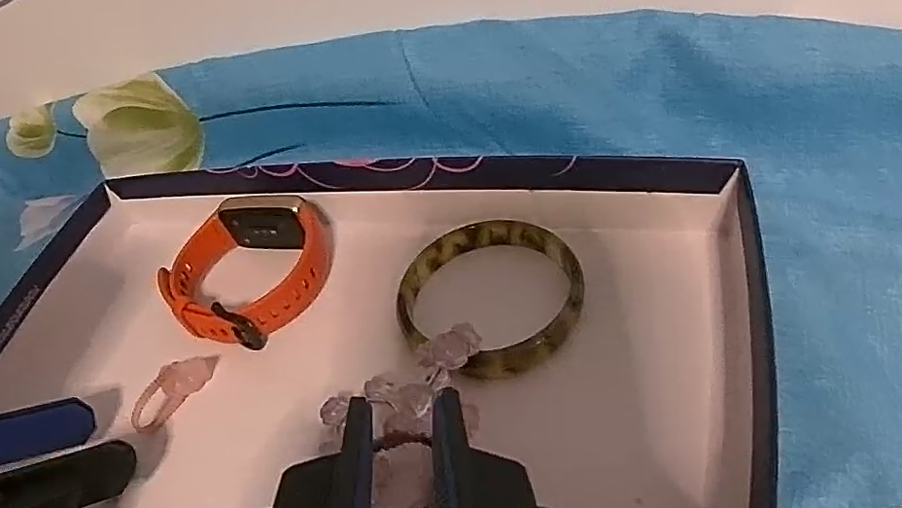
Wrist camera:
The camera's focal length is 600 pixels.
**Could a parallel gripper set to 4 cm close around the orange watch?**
No.

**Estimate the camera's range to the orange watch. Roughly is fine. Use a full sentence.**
The depth at the orange watch is 24 cm.

